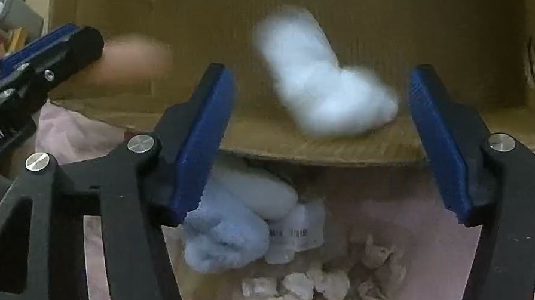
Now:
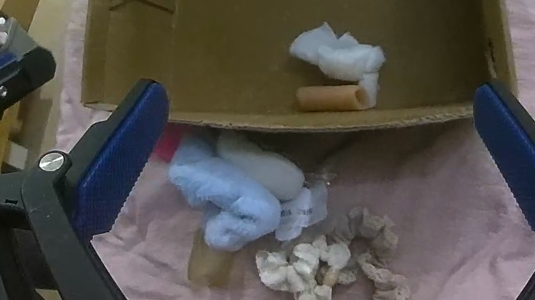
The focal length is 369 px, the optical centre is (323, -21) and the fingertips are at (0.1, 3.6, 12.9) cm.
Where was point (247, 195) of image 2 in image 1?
[228, 220]
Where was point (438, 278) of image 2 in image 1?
out of view
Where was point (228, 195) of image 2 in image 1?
[206, 219]
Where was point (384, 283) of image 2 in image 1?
out of view
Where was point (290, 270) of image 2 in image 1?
out of view
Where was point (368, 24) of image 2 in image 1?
[379, 11]
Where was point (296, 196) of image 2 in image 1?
[288, 215]
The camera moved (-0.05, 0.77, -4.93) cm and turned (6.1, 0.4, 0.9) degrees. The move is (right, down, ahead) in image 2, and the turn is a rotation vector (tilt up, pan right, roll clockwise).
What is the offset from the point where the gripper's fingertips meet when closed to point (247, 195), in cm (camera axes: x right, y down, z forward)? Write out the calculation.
Match in image 1: (228, 220)
Lens distortion: too large to triangulate
Estimated depth ~ 17.9 cm
Right of the camera ~ -4.3 cm
Down from the camera ~ 12.3 cm
From the fingertips = (right, down, depth) - fingertips = (-4.3, 12.3, 17.9) - (0.1, 3.6, 12.9) = (-4.4, 8.7, 5.0) cm
Between the fingers? no
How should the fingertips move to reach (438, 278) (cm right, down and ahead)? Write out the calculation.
Match in image 1: out of view, so can't triangulate
Estimated depth ~ 14.9 cm
Right of the camera ~ 6.5 cm
Down from the camera ~ 17.0 cm
From the fingertips = (right, down, depth) - fingertips = (6.5, 17.0, 14.9) - (0.1, 3.6, 12.9) = (6.4, 13.4, 2.0) cm
Between the fingers? no
